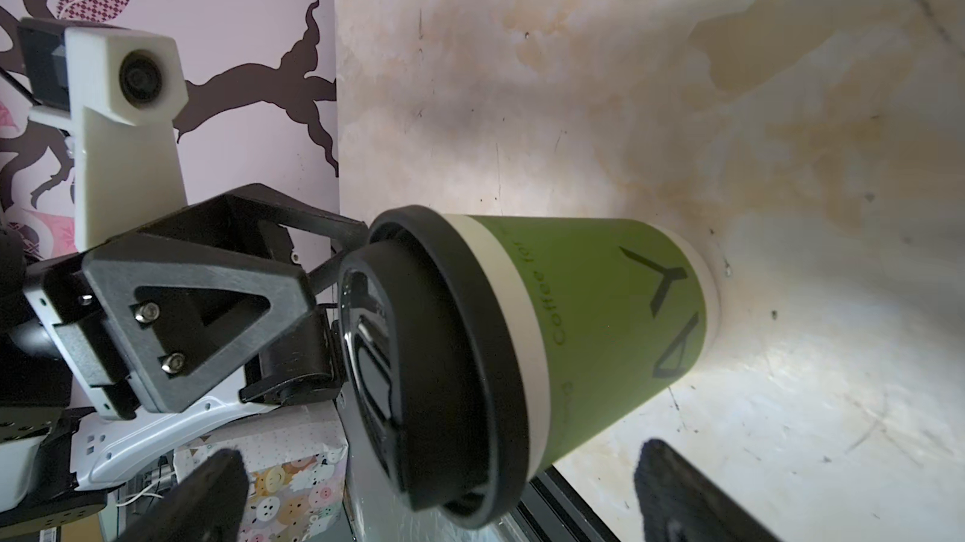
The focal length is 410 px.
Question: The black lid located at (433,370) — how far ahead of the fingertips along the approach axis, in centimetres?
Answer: 0.8

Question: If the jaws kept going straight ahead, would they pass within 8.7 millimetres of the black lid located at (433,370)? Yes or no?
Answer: no

